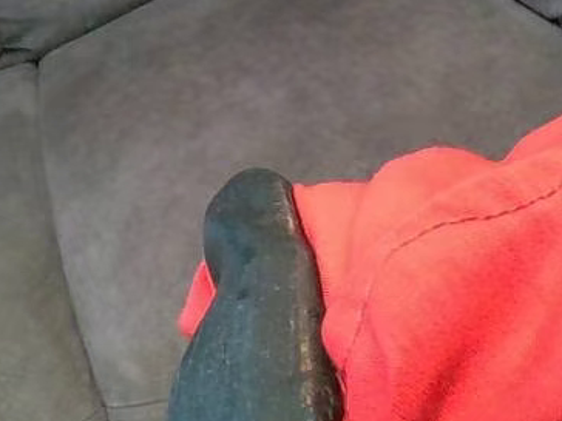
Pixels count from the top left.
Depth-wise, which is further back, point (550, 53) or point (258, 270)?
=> point (550, 53)
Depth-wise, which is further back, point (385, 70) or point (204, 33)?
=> point (204, 33)
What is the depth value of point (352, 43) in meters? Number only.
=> 0.555
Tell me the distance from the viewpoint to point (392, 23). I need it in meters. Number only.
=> 0.562
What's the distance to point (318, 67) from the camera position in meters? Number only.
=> 0.545
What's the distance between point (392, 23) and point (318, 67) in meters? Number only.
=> 0.083
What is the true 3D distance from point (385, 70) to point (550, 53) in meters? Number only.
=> 0.133
